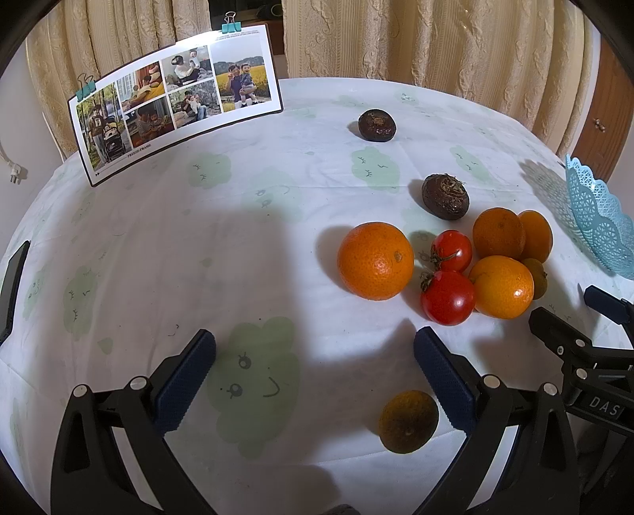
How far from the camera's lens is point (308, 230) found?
15.3 centimetres

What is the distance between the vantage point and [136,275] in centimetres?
13.4

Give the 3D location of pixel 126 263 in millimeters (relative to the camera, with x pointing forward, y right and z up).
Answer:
(140, -139, -2)

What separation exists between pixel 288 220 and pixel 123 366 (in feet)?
0.46

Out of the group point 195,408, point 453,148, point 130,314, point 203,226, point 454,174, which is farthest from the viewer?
point 453,148

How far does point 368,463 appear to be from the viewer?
0.08m

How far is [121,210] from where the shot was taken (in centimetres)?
17.7

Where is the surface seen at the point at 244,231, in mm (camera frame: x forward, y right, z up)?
(153, -46, 19)

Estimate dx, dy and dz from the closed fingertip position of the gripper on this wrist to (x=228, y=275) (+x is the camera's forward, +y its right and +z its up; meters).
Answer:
(0.003, -0.049, 0.026)

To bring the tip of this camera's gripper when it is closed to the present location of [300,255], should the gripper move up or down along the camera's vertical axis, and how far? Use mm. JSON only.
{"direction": "up", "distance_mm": 38}

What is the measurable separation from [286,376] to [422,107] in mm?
415

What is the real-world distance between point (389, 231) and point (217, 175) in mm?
162

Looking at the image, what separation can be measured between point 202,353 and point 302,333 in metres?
0.05

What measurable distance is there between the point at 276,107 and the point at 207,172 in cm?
15.7

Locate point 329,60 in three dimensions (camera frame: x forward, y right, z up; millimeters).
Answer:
(463, 37, 513)

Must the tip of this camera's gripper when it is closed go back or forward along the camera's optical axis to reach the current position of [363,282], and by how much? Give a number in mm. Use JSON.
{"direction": "back", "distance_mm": 26}

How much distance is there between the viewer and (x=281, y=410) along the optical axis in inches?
3.60

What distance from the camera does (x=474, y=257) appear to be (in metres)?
0.14

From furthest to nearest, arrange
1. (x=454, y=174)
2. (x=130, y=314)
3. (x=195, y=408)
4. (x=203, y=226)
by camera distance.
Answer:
(x=454, y=174) > (x=203, y=226) > (x=130, y=314) > (x=195, y=408)

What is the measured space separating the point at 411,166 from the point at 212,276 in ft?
0.62

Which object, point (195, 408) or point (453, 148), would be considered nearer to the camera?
point (195, 408)

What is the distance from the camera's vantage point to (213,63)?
21.1 cm

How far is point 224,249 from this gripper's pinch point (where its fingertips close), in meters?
0.07

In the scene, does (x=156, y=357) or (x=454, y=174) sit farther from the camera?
(x=454, y=174)

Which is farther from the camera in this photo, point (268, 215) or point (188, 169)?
point (188, 169)

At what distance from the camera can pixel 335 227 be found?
0.15 m

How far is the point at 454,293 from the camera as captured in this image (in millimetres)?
100
